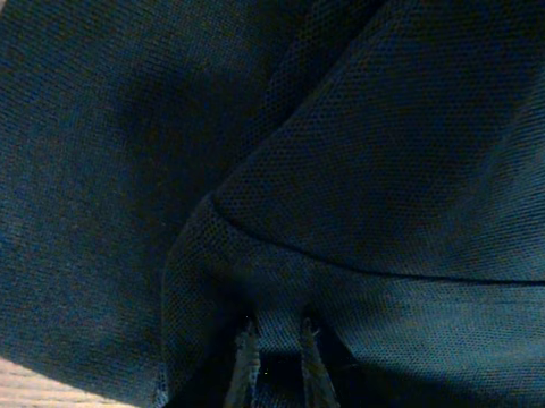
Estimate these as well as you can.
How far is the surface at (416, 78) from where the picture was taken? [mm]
~84 mm

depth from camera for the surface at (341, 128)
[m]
~0.086 m

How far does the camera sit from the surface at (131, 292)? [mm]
~98 mm

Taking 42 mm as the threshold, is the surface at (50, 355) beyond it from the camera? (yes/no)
Yes

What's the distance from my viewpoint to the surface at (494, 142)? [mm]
~88 mm

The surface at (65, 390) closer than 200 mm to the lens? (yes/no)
Yes

